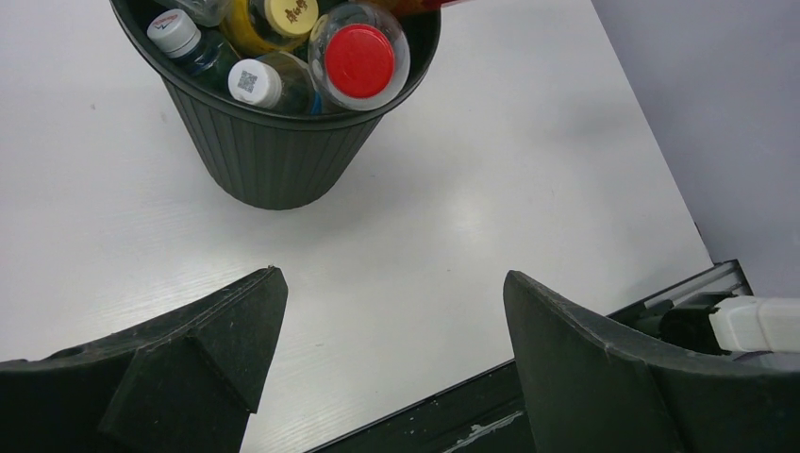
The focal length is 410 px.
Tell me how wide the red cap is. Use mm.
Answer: About 31 millimetres, judging by the image.
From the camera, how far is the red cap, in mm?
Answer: 180 millimetres from the camera.
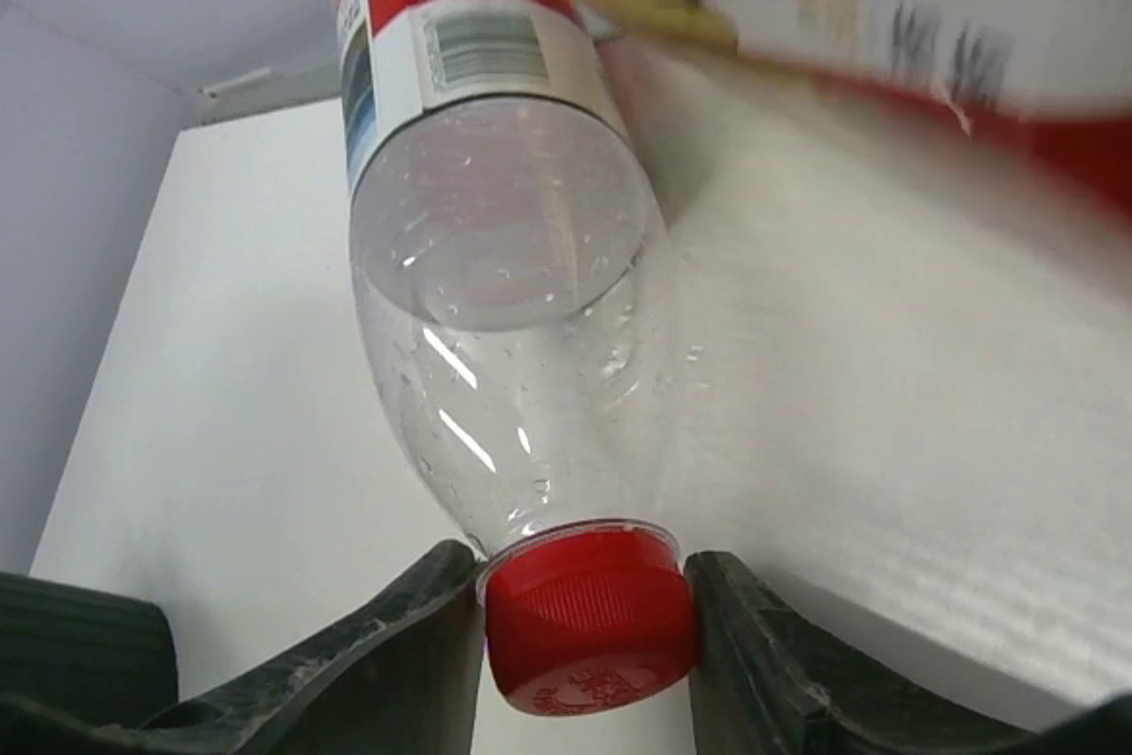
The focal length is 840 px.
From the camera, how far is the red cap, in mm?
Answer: 110 millimetres from the camera.
